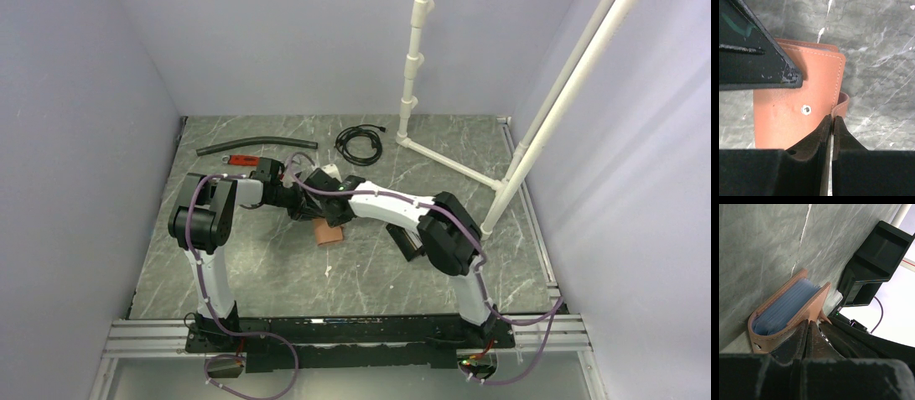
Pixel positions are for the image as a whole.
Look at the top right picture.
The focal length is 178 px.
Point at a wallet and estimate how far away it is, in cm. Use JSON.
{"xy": [786, 109], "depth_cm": 15.4}
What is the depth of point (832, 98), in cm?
15.2
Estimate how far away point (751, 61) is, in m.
0.11
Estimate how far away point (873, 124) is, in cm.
19.6
